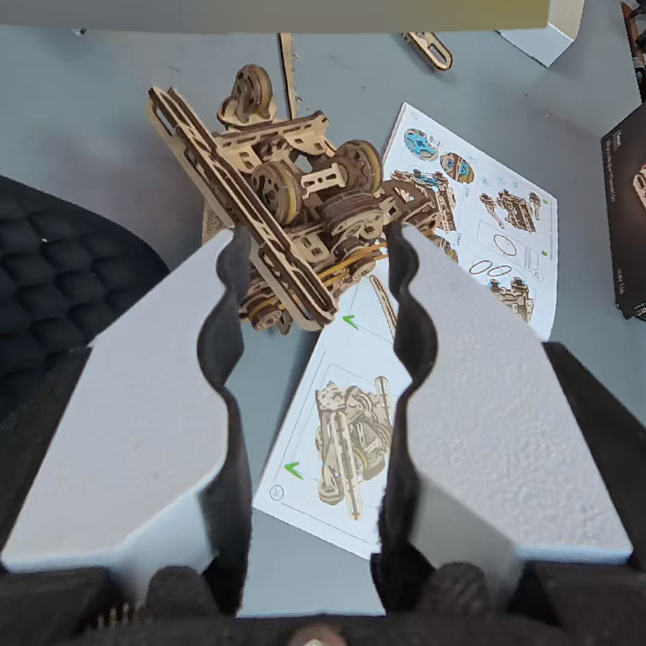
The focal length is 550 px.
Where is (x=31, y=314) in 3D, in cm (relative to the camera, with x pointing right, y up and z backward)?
(-11.9, 0.5, -22.4)

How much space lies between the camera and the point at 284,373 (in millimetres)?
279

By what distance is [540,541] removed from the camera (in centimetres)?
6.6

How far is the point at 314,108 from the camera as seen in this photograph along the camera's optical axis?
14.12 inches

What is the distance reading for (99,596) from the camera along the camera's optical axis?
0.063 m

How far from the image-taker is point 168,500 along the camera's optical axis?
0.070 meters

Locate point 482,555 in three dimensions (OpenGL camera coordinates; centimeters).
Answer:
(1.9, -2.7, -6.8)

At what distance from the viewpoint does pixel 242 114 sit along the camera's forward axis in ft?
0.831

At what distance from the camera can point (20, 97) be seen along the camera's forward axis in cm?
27.4

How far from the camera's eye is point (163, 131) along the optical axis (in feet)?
0.751

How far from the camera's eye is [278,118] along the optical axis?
1.125 feet
